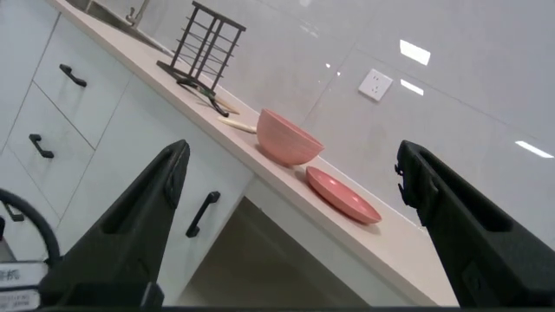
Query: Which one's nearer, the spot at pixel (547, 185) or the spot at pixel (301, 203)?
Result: the spot at pixel (301, 203)
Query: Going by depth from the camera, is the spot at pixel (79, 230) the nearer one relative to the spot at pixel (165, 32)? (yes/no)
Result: yes
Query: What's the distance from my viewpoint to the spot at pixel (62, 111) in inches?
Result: 31.3 inches
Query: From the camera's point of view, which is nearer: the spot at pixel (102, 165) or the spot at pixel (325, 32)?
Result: the spot at pixel (102, 165)
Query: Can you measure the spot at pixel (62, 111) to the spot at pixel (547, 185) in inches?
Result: 53.1 inches
